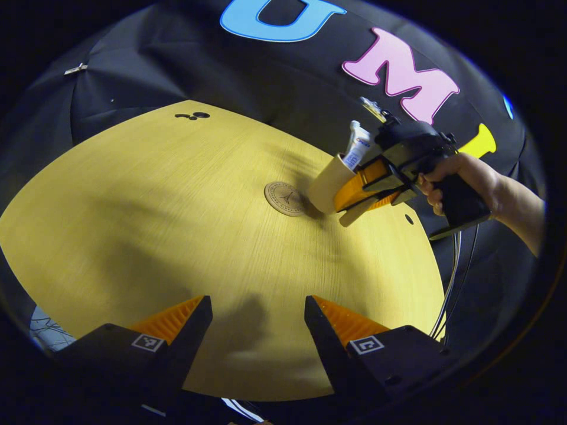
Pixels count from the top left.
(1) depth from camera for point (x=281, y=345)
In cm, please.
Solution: It's roughly 16.2 centimetres from the lens.
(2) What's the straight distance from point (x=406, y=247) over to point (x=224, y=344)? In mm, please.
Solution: Roughly 532 millimetres.
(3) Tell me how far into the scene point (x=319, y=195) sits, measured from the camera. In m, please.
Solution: I'd estimate 0.328 metres.
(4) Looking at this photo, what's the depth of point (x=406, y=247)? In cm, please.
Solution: Estimated at 46.5 centimetres.
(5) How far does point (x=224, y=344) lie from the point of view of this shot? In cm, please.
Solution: It's roughly 13.8 centimetres from the lens.
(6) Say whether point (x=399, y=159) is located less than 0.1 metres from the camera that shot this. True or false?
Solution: False.
